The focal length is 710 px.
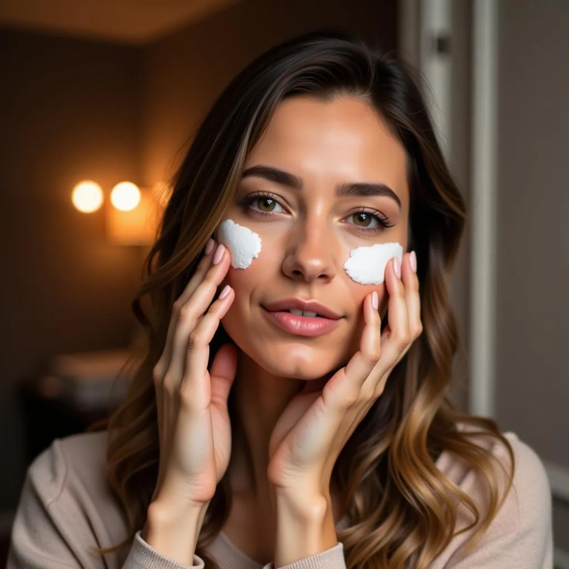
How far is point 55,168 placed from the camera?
435 cm

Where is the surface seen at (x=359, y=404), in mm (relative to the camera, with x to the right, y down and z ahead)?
(130, 208, 1218)

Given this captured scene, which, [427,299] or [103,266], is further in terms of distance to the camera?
[103,266]

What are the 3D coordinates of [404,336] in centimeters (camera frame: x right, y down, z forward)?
(21, 9, 125)

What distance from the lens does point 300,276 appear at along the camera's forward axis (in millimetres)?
1133

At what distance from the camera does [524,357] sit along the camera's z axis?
1.83 m

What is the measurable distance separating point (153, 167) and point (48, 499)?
3439mm

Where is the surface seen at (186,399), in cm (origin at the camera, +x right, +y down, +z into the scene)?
(-16, 19, 116)

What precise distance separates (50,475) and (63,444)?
80 mm

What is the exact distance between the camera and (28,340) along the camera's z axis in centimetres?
432

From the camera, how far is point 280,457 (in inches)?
45.5

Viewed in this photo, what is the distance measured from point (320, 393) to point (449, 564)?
0.36 meters

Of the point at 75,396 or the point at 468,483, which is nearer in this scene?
the point at 468,483

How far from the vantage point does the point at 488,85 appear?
6.29 feet

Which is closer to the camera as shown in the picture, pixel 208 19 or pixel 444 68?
pixel 444 68

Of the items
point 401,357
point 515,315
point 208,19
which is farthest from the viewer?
point 208,19

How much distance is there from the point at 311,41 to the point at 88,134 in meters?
3.49

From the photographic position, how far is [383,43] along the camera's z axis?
2834 mm

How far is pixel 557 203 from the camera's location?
170 cm

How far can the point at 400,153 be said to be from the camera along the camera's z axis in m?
1.28

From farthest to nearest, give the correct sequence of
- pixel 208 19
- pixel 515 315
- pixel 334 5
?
1. pixel 208 19
2. pixel 334 5
3. pixel 515 315

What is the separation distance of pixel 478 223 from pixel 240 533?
107 cm

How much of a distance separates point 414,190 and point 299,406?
0.46m
